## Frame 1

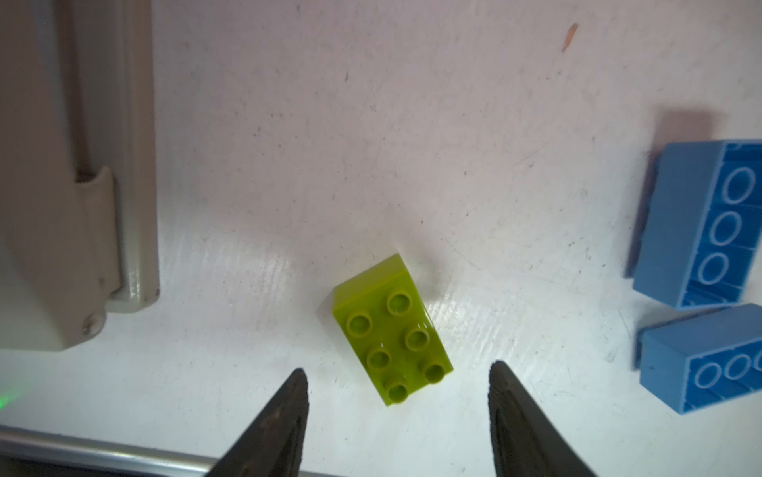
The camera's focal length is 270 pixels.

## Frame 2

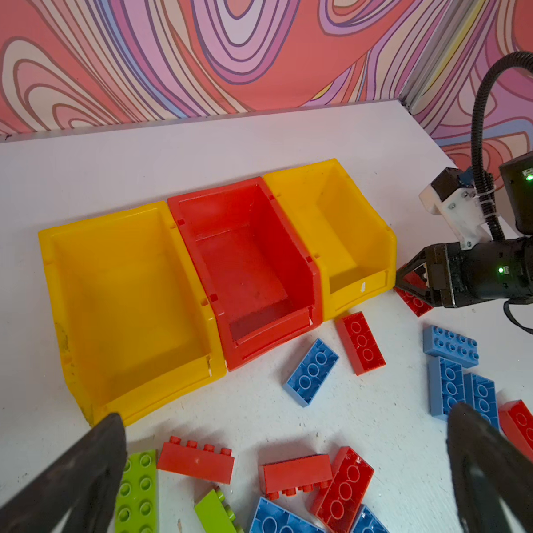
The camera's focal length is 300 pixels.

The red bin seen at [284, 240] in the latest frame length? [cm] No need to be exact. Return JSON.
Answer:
{"answer_cm": 18}
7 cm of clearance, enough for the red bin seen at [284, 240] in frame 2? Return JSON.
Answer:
{"answer": false}
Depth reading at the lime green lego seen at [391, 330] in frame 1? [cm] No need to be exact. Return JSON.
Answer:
{"answer_cm": 10}
